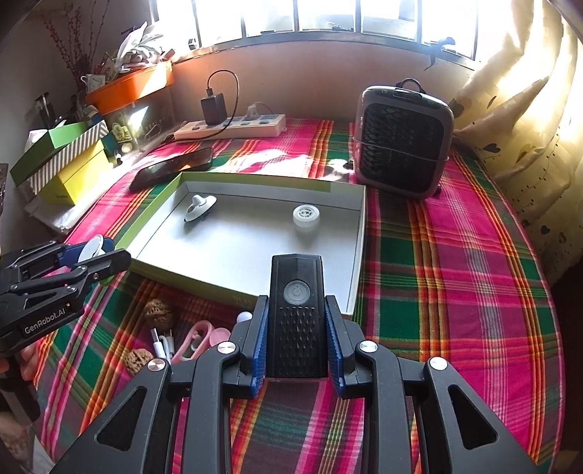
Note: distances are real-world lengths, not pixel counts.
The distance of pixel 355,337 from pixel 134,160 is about 599 mm.
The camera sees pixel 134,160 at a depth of 458 mm.
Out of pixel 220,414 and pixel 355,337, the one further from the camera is pixel 355,337.
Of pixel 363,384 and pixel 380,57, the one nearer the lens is pixel 363,384.
